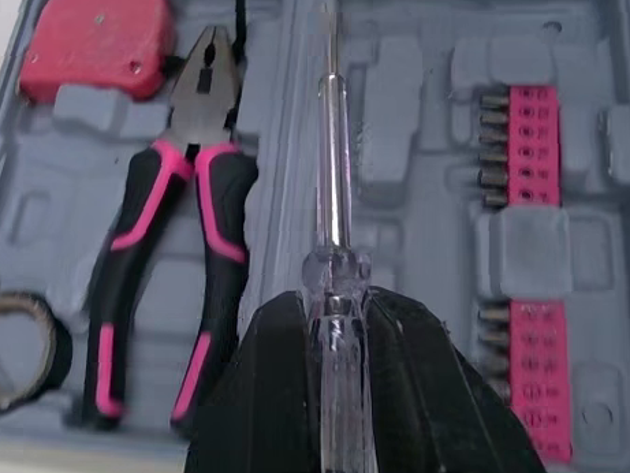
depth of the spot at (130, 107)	21.2cm.
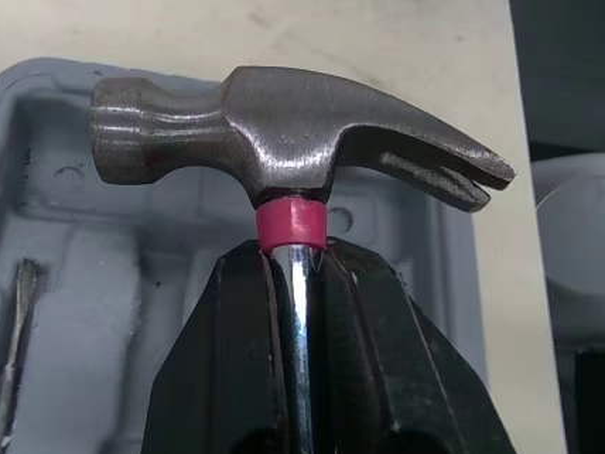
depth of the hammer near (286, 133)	9.4cm.
